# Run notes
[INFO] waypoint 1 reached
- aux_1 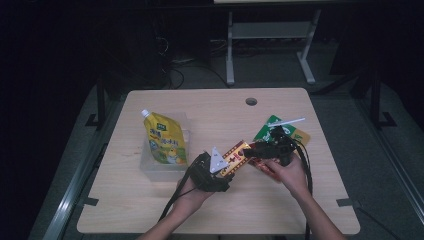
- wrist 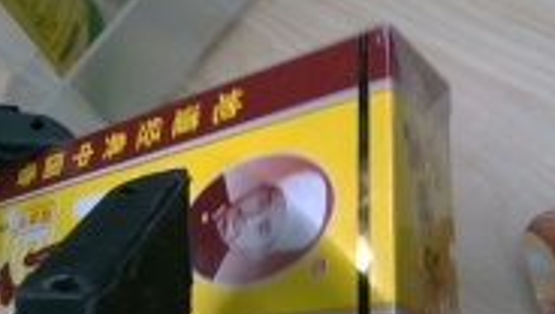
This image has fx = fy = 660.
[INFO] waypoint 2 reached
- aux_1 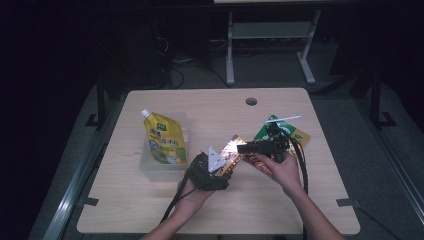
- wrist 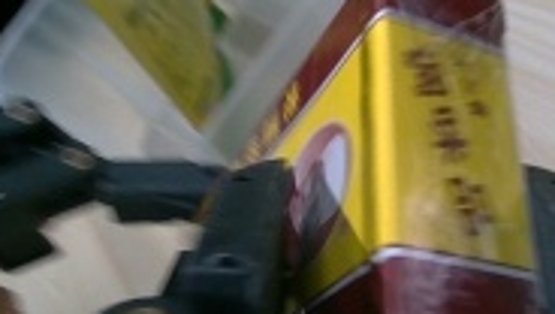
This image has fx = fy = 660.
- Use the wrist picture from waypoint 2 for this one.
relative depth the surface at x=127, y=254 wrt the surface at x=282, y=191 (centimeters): 25.6
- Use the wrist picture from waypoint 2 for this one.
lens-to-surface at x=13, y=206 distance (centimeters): 17.5
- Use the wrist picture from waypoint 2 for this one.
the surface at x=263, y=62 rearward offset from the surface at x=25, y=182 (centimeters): 8.9
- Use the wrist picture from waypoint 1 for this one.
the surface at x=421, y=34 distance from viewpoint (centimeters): 25.1
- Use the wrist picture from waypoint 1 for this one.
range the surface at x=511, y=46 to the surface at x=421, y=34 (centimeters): 3.8
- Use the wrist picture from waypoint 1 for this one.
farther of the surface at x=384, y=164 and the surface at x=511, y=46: surface at x=511, y=46
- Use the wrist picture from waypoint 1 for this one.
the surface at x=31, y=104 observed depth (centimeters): 36.4
